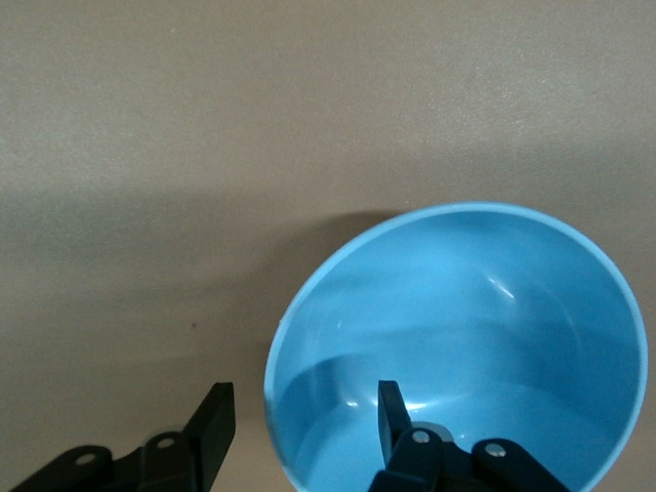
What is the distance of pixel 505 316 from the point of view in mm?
178

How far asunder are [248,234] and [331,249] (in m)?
0.037

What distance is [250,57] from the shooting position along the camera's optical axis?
16.0 cm

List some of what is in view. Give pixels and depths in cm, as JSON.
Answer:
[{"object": "blue bowl", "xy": [461, 339], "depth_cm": 18.3}]

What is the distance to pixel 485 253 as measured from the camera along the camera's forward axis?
0.541 feet

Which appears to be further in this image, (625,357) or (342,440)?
(342,440)

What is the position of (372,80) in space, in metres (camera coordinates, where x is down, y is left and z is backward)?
(-0.071, -0.017, -0.164)

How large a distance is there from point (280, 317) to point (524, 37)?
0.160 meters

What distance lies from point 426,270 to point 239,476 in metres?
0.141

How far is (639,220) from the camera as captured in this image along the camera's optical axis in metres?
0.184

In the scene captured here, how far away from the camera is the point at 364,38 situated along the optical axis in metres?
0.161

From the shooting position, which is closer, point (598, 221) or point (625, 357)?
point (625, 357)

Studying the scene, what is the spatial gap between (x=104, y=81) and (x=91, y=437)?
165mm

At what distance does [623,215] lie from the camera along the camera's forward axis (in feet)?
0.600

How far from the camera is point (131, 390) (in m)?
0.188

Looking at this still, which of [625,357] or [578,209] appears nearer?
[625,357]

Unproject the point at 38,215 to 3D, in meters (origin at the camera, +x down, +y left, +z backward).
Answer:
(-0.015, 0.126, -0.169)

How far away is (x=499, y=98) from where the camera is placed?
169 millimetres
